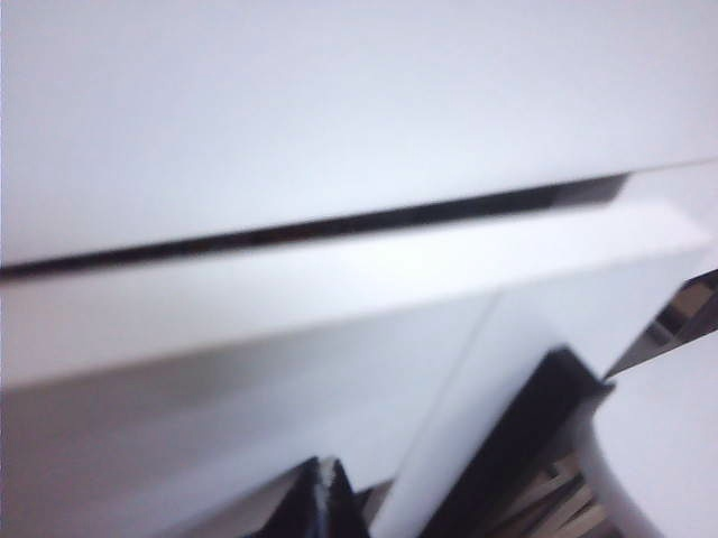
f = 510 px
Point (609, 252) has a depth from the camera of 10 cm.
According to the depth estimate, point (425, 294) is 8 cm from the camera.
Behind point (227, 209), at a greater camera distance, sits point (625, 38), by 2 cm.
